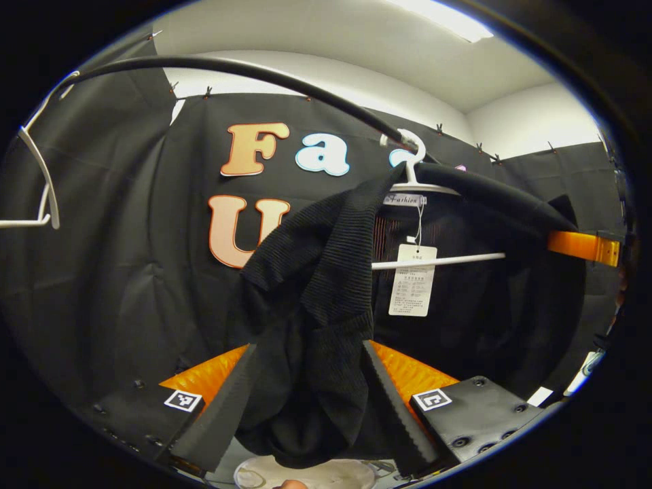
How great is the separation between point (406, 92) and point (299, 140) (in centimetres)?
141.1

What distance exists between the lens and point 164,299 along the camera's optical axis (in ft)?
2.343

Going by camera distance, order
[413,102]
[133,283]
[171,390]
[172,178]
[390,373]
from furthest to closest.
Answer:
[413,102] → [172,178] → [133,283] → [390,373] → [171,390]

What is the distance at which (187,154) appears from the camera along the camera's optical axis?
774 mm

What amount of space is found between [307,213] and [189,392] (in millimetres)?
221

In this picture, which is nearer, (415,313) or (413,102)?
(415,313)

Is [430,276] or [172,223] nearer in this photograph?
[430,276]

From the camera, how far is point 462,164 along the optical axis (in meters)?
0.958

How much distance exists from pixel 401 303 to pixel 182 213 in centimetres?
92.0

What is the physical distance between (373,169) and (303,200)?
1.241ft

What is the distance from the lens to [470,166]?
37.03 inches

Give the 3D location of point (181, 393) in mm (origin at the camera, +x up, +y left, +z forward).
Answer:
(-84, 69, 64)

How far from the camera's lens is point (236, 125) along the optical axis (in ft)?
2.697

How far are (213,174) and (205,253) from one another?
1.260ft

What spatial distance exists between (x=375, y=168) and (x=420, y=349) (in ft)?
2.932

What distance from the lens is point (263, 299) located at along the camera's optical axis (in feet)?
0.743

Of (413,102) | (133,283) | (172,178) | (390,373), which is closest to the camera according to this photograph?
(390,373)

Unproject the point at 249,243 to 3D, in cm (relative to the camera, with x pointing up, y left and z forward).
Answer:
(0.5, 28.8, 78.4)

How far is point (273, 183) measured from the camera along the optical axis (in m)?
0.819

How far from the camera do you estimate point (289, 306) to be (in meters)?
0.234

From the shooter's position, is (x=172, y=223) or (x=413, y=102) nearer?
(x=172, y=223)

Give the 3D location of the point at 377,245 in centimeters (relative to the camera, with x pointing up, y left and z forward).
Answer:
(-0.1, -5.8, 23.9)

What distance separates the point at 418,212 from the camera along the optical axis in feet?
0.777
